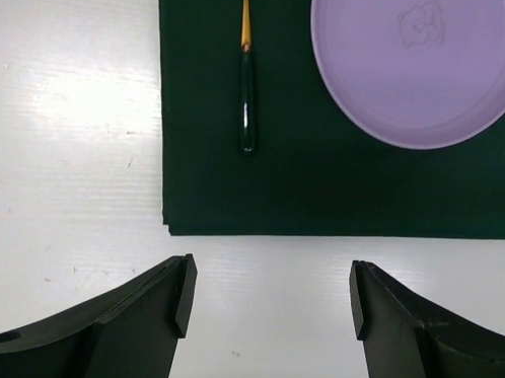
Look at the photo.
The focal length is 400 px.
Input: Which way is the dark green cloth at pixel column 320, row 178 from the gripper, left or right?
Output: right
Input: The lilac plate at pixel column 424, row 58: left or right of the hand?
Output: right
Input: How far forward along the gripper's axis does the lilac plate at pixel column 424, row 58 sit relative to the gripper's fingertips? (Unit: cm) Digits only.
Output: 24.6
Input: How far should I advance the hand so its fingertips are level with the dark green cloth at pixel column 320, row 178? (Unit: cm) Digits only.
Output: 17.7
